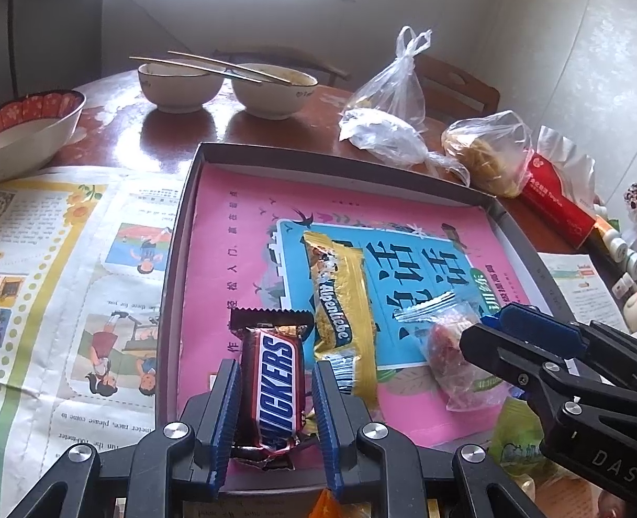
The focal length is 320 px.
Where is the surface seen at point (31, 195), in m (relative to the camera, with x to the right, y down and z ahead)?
(-0.235, -0.061, 0.186)

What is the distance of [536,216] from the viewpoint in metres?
0.459

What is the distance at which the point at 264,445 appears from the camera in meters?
0.108

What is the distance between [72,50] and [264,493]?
1161 millimetres

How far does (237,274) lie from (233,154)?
0.352 feet

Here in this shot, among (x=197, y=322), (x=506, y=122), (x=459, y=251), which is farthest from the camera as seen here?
(x=506, y=122)

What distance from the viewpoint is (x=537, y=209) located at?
1.515 feet

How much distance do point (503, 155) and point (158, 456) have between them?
52.1 centimetres

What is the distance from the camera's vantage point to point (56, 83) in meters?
0.595

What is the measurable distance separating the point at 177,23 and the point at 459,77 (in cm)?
105.6

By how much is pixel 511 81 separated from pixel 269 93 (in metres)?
1.164

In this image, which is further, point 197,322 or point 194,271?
point 194,271

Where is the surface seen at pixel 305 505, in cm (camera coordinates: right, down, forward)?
(-0.2, 10.8, 11.3)

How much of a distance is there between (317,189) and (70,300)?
0.660 ft

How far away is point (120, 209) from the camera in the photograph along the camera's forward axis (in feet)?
0.675

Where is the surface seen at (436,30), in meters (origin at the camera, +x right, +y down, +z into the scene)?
(0.522, -0.957, 1.038)

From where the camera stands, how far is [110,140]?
10.87 inches

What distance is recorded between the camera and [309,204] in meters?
0.250

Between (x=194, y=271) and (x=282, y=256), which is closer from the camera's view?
(x=194, y=271)

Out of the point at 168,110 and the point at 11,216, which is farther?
the point at 168,110

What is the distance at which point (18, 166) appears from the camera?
18.3cm

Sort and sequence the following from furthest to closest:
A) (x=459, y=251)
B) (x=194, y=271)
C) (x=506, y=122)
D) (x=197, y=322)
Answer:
(x=506, y=122), (x=459, y=251), (x=194, y=271), (x=197, y=322)

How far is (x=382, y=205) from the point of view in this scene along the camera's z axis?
0.278 metres
